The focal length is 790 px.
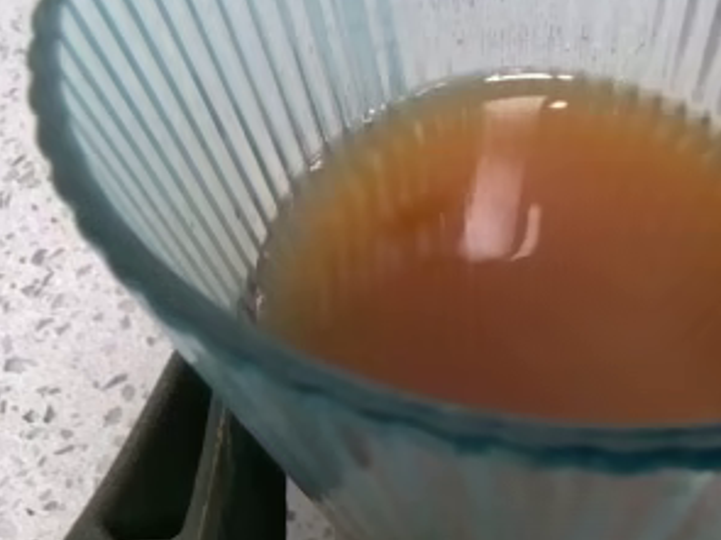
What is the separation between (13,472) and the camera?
0.543ft

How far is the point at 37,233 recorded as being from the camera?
203 millimetres

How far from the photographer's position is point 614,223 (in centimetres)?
11.7

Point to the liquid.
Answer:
(551,248)

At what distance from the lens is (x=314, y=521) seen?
0.485 ft

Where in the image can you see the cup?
[563,521]

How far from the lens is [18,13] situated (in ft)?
0.846

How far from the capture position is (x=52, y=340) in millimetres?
183

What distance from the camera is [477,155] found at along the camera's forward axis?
0.126 m

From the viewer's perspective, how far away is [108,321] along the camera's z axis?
0.605 feet

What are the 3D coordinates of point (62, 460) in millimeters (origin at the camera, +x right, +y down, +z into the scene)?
(-59, 38, 165)
